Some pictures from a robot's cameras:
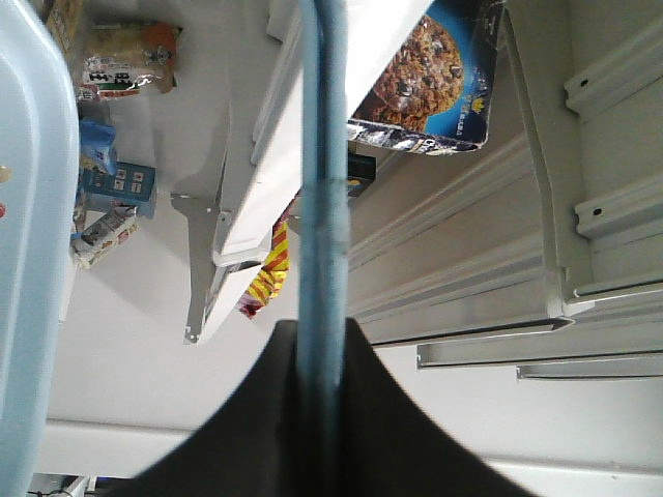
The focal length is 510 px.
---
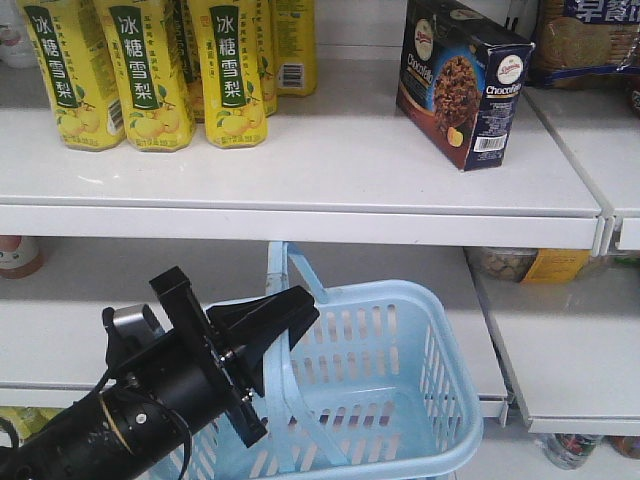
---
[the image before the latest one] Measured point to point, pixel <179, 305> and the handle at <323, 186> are 1.4 meters apart.
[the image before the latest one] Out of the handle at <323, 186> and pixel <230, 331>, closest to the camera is the handle at <323, 186>.
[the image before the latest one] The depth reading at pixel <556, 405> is 1.5 meters.
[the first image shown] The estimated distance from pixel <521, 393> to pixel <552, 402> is 0.1 meters.
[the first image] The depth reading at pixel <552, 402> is 1.5 meters.
